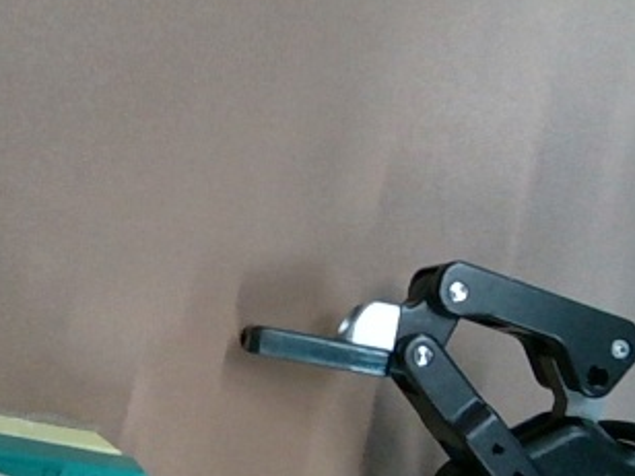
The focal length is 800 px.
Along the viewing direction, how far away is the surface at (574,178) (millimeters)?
311 millimeters
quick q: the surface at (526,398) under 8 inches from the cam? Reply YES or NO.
NO
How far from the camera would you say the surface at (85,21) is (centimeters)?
18.7 centimeters
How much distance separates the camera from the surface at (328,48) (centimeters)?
23.3 centimeters
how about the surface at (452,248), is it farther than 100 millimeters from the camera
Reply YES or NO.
YES
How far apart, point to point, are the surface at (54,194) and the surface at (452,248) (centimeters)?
13.9 centimeters
